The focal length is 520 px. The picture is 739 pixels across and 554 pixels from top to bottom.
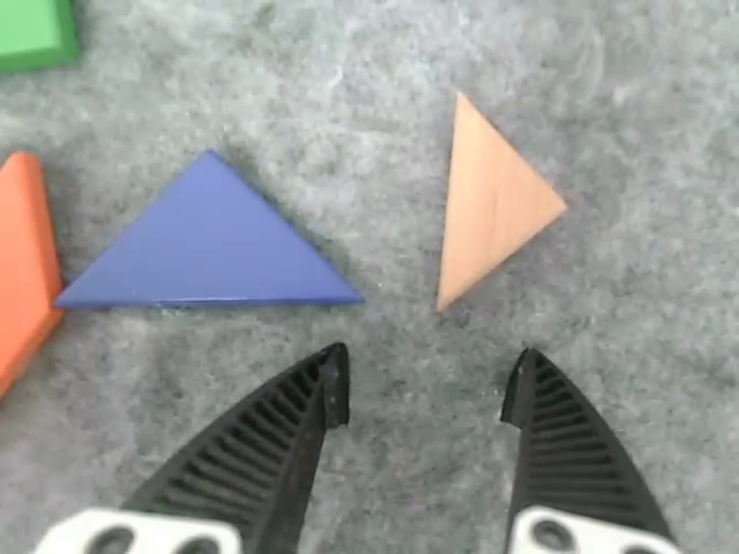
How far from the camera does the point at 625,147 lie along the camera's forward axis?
122 mm

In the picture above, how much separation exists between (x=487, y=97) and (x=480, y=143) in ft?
0.05

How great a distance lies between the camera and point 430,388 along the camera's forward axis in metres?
0.12

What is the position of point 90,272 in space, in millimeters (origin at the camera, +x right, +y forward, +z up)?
(-62, 112, 1)

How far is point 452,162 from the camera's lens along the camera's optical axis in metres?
0.11

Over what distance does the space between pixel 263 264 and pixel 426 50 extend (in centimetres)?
6.1

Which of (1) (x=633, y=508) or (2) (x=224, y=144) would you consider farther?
(2) (x=224, y=144)

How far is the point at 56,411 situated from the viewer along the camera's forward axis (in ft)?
0.39

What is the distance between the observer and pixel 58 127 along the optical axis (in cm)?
11.7

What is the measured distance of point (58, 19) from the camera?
0.359 ft

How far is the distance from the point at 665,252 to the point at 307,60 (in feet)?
0.31

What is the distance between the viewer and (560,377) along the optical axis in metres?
0.11

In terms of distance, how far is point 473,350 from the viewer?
0.400 feet

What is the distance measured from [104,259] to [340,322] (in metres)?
0.05

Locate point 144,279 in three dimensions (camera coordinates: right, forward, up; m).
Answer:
(-0.051, 0.112, -0.001)

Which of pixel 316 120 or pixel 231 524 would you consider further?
pixel 316 120

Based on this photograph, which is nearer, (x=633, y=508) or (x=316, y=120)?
(x=633, y=508)

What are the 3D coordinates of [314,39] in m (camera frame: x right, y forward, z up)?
(-0.015, 0.118, 0.054)

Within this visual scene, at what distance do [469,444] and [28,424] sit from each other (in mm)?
101

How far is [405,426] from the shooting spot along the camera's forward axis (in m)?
0.12

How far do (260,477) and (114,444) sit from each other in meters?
0.05
